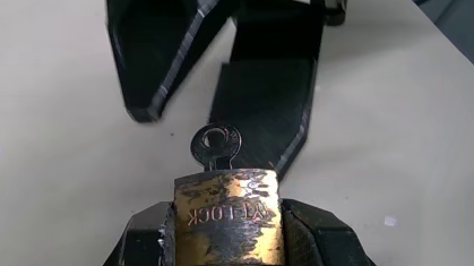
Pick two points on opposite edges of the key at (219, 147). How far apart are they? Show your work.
Actual span ≈ 1.2 cm
Endpoints: (190, 147), (240, 147)
Span in pixels = 240 - 190 = 50 px
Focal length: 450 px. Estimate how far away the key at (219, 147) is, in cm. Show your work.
Depth = focal length × actual span / span in pixels = 450 × 1.2 / 50 = 10.8 cm
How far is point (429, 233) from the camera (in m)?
0.181
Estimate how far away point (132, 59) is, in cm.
9.0
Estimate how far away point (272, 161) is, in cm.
11.4
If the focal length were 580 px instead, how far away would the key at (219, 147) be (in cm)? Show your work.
Depth = focal length × actual span / span in pixels = 580 × 1.2 / 50 = 13.9 cm
